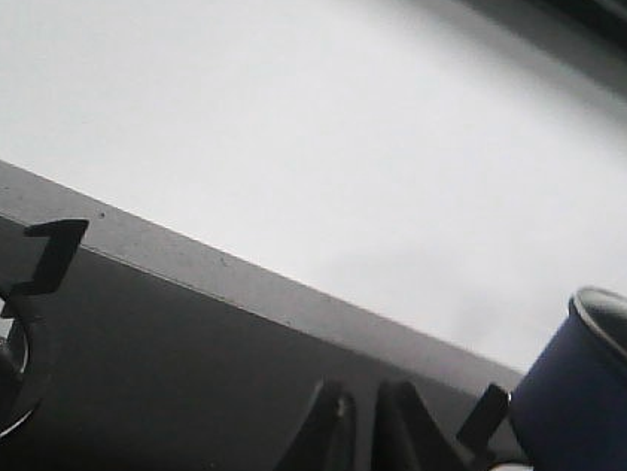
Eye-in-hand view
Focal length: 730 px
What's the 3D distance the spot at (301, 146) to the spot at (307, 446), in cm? It's about 51.4 cm.
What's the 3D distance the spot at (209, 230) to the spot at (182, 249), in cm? It's about 3.4 cm.
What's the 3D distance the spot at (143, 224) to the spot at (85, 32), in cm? It's about 15.0 cm.
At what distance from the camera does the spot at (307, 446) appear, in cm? Its depth is about 9.0 cm.
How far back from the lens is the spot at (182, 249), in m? The depth is 0.590 m.
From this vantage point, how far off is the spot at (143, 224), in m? 0.596 m, roughly.
